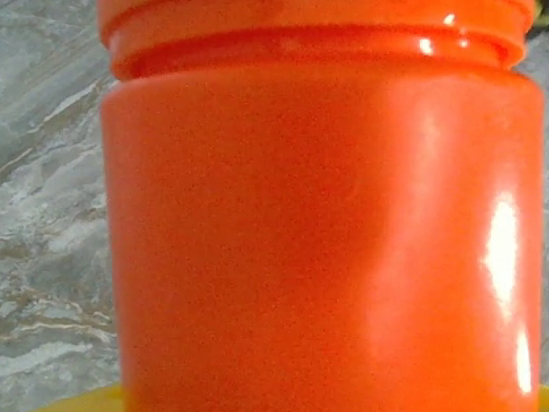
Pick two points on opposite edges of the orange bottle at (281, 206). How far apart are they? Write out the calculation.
Actual span ~ 4.9 cm
Edge pixels: (110, 208), (540, 205)
Apparent span = sqrt((540 - 110)**2 + (208 - 205)**2) = 430 px
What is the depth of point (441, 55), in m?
0.052
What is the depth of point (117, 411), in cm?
7.2
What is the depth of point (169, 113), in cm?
5.1
